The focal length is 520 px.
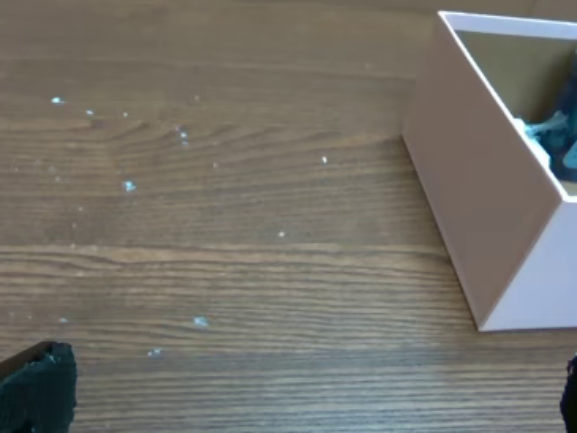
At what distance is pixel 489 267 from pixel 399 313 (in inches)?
2.16

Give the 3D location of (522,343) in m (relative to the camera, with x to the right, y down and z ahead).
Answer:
(0.129, 0.070, 0.279)

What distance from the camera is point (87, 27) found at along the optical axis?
48.1 centimetres

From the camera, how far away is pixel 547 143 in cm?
37.2

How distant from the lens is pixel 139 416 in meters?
0.235

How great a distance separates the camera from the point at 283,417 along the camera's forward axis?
0.239 meters

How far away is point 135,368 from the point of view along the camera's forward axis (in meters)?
0.250

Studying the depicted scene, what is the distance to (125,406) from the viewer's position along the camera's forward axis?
237 millimetres

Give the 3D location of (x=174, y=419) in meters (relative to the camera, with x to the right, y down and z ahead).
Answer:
(-0.050, 0.090, 0.235)

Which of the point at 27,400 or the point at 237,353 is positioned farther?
the point at 237,353

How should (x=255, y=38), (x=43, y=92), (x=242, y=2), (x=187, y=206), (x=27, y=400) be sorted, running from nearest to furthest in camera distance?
(x=27, y=400), (x=187, y=206), (x=43, y=92), (x=255, y=38), (x=242, y=2)

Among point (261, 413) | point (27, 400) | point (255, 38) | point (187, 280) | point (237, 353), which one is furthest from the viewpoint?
point (255, 38)

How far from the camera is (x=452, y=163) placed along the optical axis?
1.031ft

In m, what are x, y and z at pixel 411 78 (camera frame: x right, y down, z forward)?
(0.118, -0.132, 0.478)

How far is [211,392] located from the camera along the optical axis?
24.5 cm

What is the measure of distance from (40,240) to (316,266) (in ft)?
0.518

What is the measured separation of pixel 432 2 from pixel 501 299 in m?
0.449

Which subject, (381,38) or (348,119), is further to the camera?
(381,38)

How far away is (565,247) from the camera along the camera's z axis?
23.1 centimetres

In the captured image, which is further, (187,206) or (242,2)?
(242,2)

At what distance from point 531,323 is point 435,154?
0.123 metres

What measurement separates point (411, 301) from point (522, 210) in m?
0.084

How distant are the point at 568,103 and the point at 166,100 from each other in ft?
0.991
